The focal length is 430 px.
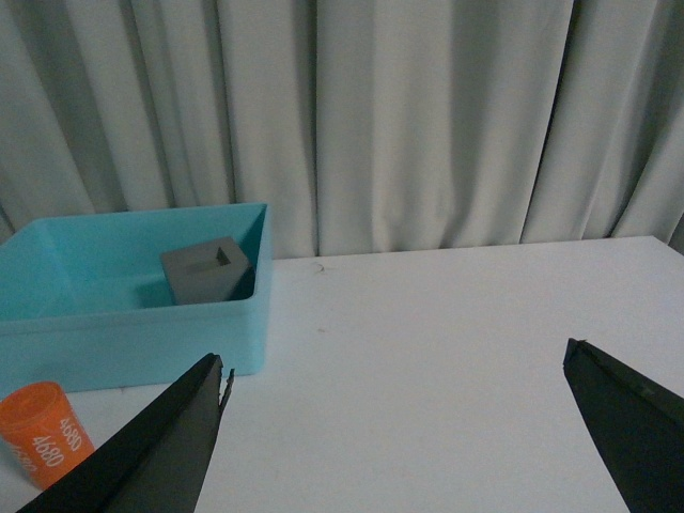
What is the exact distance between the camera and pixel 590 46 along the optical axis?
50.3 centimetres

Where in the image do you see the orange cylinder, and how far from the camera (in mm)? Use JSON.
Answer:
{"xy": [40, 432], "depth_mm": 312}

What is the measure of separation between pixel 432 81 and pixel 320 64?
0.475 feet

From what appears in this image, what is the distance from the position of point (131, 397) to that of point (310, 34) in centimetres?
45.4

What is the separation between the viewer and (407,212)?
0.641 m

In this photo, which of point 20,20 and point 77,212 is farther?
point 77,212

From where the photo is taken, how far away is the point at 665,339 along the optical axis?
1.579 ft

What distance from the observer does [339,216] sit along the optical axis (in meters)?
0.624

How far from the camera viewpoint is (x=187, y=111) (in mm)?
519

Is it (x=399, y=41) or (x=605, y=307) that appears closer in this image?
(x=399, y=41)

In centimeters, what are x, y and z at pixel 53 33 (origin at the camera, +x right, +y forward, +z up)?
(-33.6, 49.1, 26.6)

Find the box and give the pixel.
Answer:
[128,322]

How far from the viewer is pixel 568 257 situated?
0.639 m

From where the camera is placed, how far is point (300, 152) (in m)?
0.576

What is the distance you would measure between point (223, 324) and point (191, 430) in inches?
13.08

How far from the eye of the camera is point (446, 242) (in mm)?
683

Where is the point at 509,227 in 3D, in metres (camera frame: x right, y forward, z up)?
(0.259, 0.660, 0.054)

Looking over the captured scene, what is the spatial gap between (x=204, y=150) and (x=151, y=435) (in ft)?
1.743
